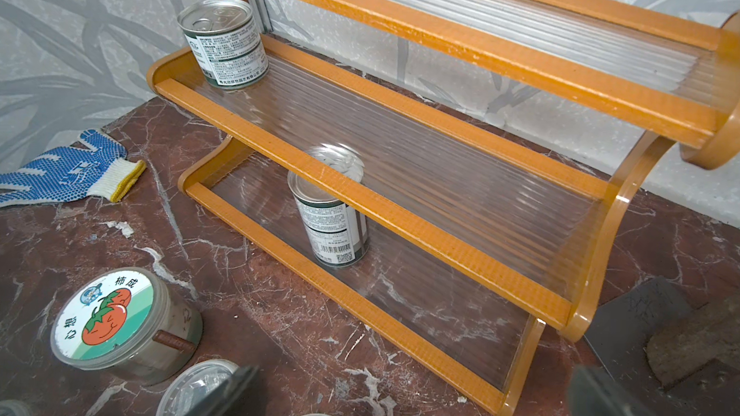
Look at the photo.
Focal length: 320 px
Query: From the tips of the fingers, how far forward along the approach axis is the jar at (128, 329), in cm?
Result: 13.9
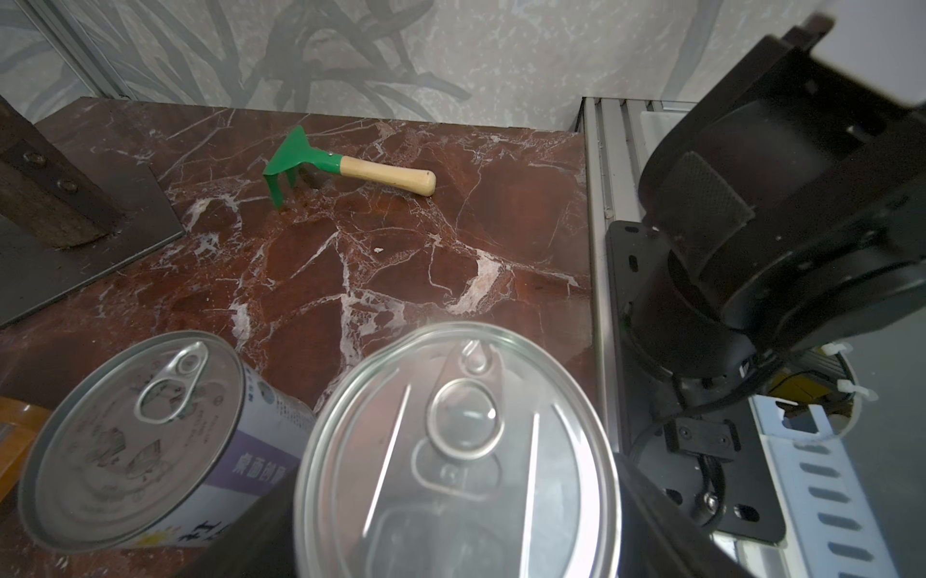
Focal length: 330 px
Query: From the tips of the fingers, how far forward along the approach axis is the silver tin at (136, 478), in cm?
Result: 1.3
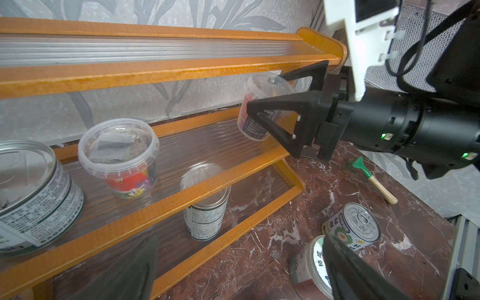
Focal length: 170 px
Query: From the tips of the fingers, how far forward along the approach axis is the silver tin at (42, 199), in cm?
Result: 4.3
